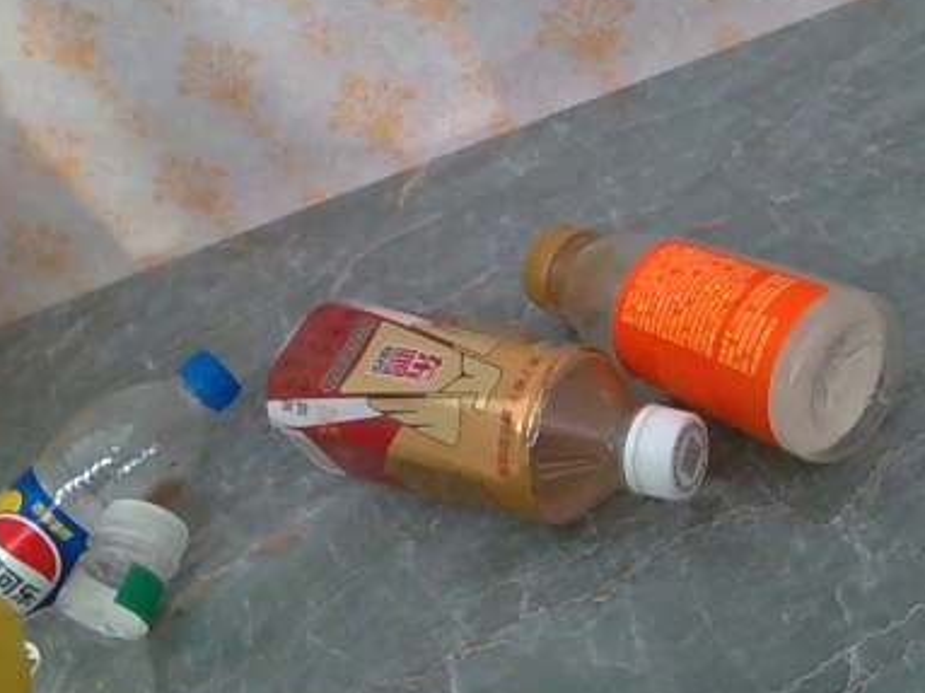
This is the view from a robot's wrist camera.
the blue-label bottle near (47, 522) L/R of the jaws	Left
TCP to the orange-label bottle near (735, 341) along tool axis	0.197 meters
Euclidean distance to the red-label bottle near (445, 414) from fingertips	0.246 meters
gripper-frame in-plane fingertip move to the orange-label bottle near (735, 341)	0.078 meters right and 0.077 meters down
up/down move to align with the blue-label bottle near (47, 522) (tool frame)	0.211 meters down
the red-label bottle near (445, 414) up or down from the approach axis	Down
